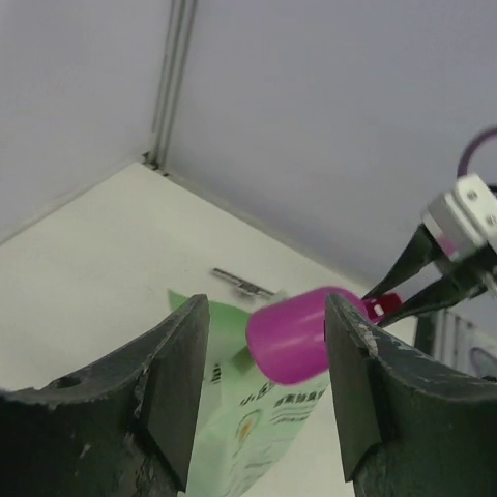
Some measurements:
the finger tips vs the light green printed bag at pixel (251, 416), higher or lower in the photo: Higher
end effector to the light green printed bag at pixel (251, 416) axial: 3 centimeters
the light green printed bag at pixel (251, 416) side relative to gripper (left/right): Left
